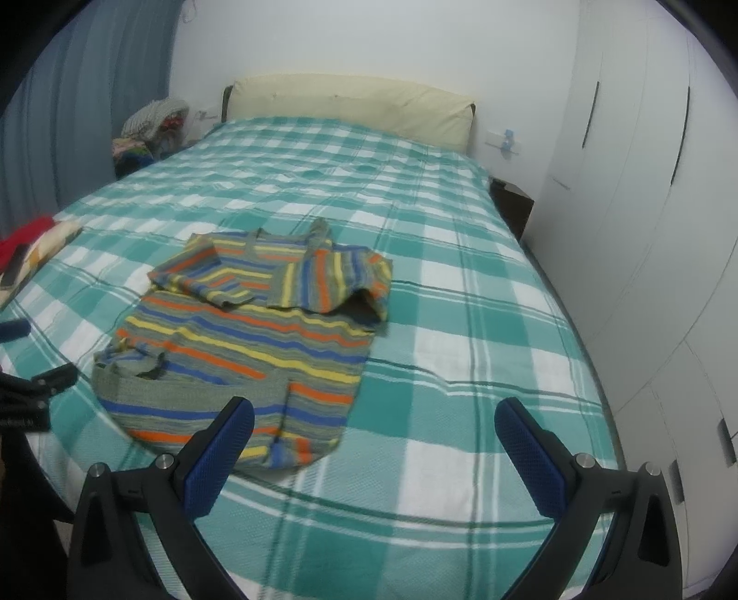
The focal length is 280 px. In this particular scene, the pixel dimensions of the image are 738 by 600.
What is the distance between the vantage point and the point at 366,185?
0.902 meters

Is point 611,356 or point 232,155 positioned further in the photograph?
point 232,155

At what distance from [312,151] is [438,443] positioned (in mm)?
1420

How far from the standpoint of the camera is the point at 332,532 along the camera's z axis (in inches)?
7.16

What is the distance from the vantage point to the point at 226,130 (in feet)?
4.605

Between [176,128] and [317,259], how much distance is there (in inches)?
94.71

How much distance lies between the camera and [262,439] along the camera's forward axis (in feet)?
0.717

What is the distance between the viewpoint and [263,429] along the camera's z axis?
23.1 cm

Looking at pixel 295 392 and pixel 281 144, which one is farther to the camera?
pixel 281 144

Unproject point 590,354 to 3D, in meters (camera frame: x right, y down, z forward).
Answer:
(0.981, 0.174, 0.986)

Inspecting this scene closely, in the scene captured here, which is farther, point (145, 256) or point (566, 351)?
point (145, 256)

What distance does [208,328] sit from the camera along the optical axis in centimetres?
32.6

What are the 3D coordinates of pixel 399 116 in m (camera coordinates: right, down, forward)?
(0.166, -1.168, 1.366)

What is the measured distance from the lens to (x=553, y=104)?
1213 mm

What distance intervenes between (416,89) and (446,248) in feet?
4.674

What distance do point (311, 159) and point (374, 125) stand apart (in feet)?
1.812

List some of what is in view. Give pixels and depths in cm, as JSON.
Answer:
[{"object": "cream headboard", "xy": [350, 108], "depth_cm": 136.2}, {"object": "striped sweater", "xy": [240, 351], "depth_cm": 30.8}]

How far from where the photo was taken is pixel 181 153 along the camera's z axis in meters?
1.259
